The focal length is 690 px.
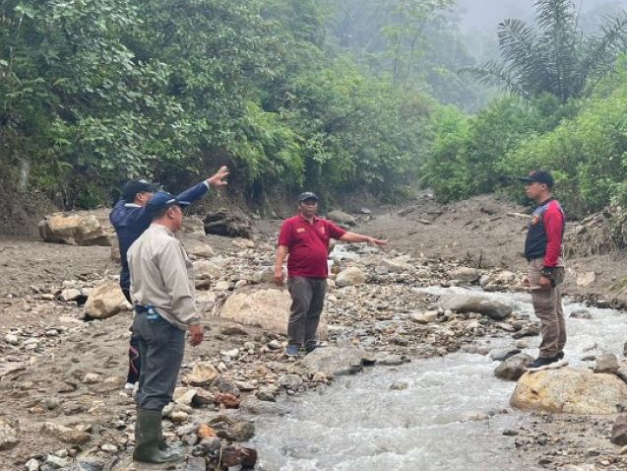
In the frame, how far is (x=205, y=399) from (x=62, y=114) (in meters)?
11.8

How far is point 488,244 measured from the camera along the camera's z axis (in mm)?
19018

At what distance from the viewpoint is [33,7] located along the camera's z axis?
13505mm

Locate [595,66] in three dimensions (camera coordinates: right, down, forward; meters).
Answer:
(11.38, -6.81, 26.42)

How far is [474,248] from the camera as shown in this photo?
18.9 m

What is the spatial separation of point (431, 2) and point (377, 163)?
21730 mm

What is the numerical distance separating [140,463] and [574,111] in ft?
79.3

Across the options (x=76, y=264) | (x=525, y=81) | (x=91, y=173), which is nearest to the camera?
(x=76, y=264)

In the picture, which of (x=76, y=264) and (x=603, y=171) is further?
(x=603, y=171)

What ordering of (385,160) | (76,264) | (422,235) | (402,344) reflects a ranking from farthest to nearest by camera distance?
(385,160)
(422,235)
(76,264)
(402,344)

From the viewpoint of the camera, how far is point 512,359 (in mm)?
7701

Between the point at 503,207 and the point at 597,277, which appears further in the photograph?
the point at 503,207

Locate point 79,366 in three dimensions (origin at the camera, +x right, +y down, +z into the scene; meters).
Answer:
(-2.23, 1.26, 7.07)

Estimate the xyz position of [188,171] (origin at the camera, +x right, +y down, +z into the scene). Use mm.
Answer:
(-3765, -1971, 21857)

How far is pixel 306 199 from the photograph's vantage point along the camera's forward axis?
8.17 metres

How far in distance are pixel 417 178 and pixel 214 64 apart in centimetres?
1794

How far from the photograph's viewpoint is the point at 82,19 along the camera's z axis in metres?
14.0

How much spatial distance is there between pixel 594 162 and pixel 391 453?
14.1 m

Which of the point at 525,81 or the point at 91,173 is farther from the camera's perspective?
the point at 525,81

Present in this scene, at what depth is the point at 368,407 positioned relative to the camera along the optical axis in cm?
684

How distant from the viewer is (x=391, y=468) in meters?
5.34

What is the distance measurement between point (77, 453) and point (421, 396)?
3.33 metres

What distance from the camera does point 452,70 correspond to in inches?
2958
